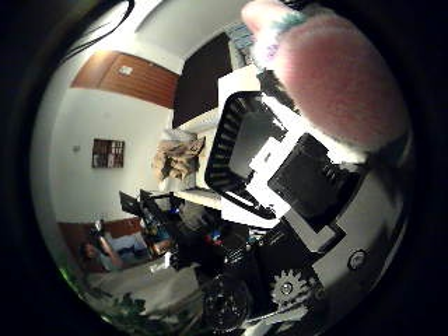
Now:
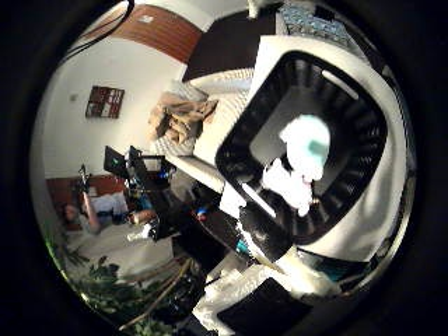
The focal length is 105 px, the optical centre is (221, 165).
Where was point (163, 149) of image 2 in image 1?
[170, 187]
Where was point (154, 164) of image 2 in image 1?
[164, 203]
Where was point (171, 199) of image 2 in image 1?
[185, 231]
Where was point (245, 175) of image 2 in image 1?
[230, 186]
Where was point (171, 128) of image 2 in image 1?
[173, 168]
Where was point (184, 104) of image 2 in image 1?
[179, 146]
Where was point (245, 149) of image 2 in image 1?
[226, 168]
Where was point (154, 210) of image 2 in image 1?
[172, 238]
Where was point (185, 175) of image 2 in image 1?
[193, 206]
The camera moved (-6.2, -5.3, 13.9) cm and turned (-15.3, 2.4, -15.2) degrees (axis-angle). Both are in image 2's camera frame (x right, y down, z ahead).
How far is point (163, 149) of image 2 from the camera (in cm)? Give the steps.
Match in image 1: (170, 187)
Lens distortion: too large to triangulate
Depth ≈ 79.3 cm
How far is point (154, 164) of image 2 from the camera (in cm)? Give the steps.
Match in image 1: (164, 203)
Lens distortion: too large to triangulate
Depth ≈ 217.5 cm
